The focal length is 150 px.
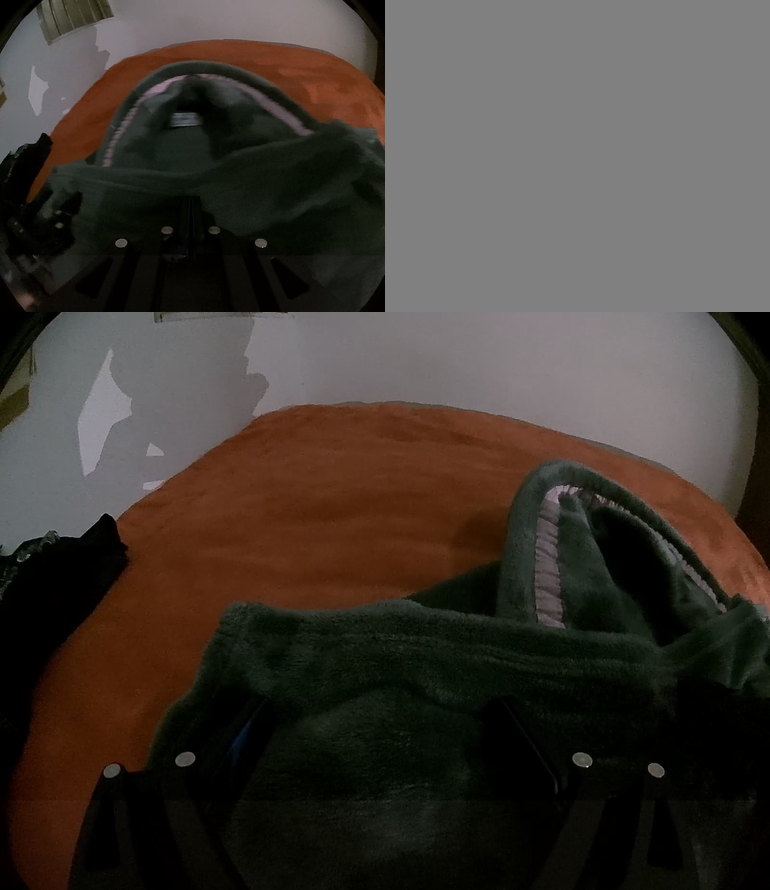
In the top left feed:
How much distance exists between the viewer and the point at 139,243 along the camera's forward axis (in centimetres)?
6.8

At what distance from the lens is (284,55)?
317mm

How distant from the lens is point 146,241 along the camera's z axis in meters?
0.070

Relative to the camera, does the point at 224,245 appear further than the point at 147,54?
No

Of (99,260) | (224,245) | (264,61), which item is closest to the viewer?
(99,260)

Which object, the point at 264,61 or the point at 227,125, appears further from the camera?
the point at 264,61

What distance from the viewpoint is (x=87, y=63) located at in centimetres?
52.1

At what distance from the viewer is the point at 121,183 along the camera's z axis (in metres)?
0.135

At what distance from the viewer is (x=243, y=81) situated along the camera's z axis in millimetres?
161

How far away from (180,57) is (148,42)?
560 millimetres

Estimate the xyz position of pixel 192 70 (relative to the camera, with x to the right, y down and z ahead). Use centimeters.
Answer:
(0.0, -12.7, 17.6)

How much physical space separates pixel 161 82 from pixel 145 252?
19.8cm

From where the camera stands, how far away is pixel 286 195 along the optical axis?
109 millimetres

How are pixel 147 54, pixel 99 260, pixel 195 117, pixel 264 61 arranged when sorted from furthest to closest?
pixel 147 54 → pixel 264 61 → pixel 195 117 → pixel 99 260

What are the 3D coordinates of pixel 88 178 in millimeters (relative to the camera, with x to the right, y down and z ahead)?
(-122, 20, 142)

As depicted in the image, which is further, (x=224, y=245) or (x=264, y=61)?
(x=264, y=61)

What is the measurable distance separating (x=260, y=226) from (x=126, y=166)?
14.3cm

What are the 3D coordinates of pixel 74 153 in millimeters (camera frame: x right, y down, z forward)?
(-289, -19, 279)

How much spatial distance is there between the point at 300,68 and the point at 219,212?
442 millimetres

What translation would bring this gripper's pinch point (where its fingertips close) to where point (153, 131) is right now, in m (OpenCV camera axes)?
(-0.048, -0.073, 0.046)

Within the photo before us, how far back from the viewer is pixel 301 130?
131 millimetres

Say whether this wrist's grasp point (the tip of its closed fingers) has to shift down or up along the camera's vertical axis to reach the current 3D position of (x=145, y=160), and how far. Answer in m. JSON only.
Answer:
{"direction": "up", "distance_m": 0.038}

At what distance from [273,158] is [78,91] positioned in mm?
882

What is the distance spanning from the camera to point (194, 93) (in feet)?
0.601

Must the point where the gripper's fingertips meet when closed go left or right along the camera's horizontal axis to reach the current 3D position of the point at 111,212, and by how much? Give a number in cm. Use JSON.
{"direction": "left", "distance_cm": 8.2}

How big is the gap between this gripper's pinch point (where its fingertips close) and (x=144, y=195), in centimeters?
4.6

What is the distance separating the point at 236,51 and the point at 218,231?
517mm
